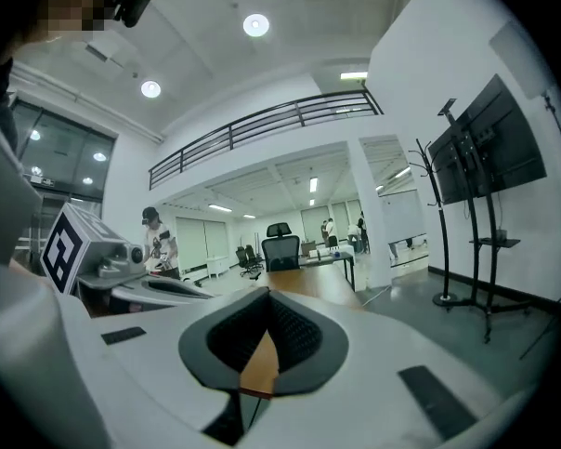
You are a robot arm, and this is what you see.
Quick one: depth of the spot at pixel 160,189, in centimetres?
276.0 cm.
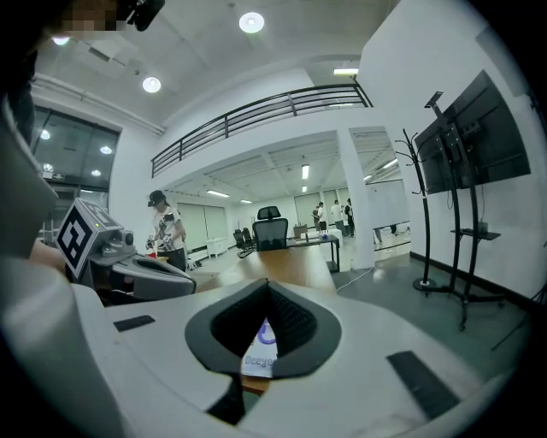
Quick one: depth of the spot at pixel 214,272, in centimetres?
340.8 cm.
